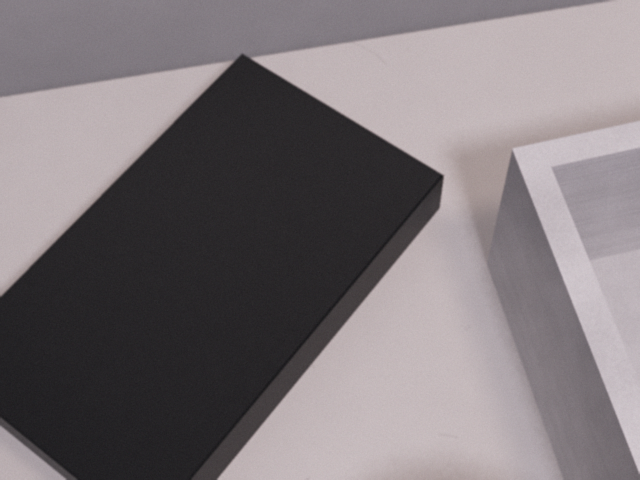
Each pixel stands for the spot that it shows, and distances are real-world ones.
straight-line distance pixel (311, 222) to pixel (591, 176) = 9.7 centimeters.
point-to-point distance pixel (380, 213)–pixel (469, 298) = 4.6 centimeters.
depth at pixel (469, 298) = 39.8 centimeters.
